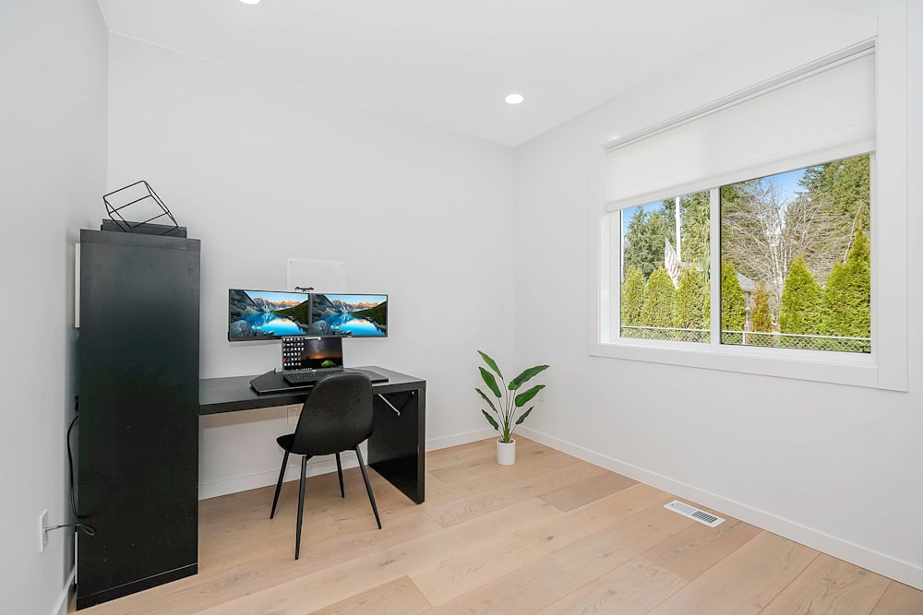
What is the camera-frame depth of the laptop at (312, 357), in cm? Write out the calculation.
Opposite edges: (281, 360), (343, 360)
Real span parallel to the image plane ≈ 38.5 cm
Span in the image = 343 - 281 = 62 px
Focal length ≈ 440 px
Depth = focal length · real span / span in the image = 440 · 38.5 / 62 = 273.2 cm
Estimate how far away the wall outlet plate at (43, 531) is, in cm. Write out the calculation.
Opposite edges: (43, 510), (43, 552)
Real span parallel to the image plane ≈ 14.5 cm
Span in the image = 552 - 510 = 42 px
Depth = focal length · real span / span in the image = 440 · 14.5 / 42 = 151.9 cm
